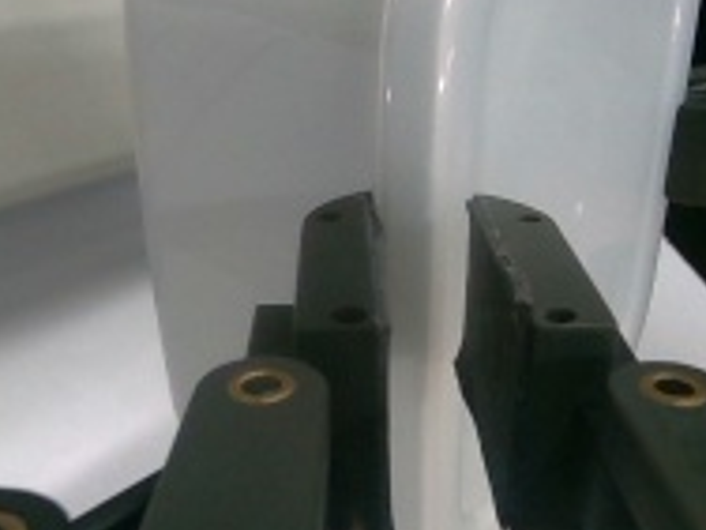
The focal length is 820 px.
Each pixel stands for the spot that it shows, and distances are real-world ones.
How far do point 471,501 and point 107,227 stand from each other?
0.212m

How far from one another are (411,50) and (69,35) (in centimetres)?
26.7

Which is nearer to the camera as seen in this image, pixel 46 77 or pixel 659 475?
pixel 659 475

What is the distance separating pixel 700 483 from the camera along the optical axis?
0.208 ft

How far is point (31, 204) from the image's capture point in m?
0.301

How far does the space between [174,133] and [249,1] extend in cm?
3.6

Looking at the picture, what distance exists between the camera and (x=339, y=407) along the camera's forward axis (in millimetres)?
83

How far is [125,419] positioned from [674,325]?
1.198 ft

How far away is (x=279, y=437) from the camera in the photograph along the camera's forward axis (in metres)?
0.069

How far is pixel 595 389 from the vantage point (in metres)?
0.082

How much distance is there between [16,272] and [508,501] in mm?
236

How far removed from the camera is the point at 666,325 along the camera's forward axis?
1.651 ft

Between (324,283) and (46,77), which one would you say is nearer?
(324,283)

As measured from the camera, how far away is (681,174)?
189 mm

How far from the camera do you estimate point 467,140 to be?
11.8cm

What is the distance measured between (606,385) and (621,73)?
113 millimetres

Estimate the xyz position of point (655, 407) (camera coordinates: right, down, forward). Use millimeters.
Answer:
(28, 13, 74)

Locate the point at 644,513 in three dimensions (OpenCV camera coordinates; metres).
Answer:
(0.024, 0.021, 0.067)

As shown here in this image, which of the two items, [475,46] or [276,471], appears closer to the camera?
[276,471]

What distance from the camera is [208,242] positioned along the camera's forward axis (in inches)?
6.59

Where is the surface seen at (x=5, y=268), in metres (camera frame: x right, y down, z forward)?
(-0.119, 0.001, 0.280)

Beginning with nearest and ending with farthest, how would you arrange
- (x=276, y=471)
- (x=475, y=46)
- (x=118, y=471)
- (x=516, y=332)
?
(x=276, y=471)
(x=516, y=332)
(x=475, y=46)
(x=118, y=471)

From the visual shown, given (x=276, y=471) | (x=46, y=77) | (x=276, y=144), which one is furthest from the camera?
(x=46, y=77)
